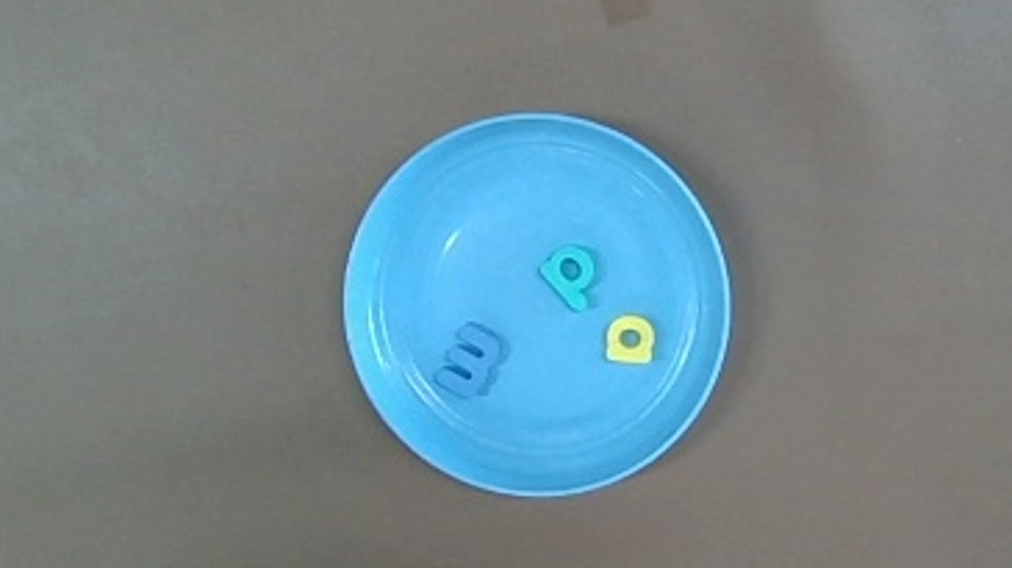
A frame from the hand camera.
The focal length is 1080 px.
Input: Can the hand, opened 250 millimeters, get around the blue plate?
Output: yes
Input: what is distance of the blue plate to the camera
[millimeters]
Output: ~567 millimeters
